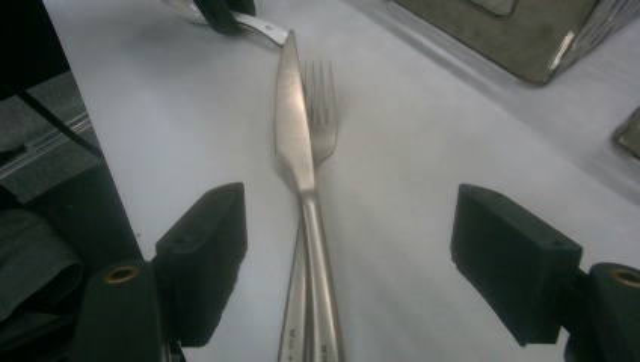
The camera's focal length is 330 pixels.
Identify whichever of the knife at (299,142) and point (133,276) lies farther from the camera. Use a full sentence. Comparing how far the knife at (299,142) and point (133,276) are from the camera, the farther is the knife at (299,142).
How far apart, point to point, are the fork at (323,97) and point (369,267)? Use a full sentence. In the real scene, the fork at (323,97) and point (369,267) are separated by 11.9 centimetres, point to point.
In this picture, how far from the camera is the fork at (323,97)? Use a full sentence. Judging by eye, the fork at (323,97) is 22.3 centimetres from the camera.
distance from camera to point (369,267)? Use a full sentence. The distance between the lens and point (369,267) is 16.3 centimetres.
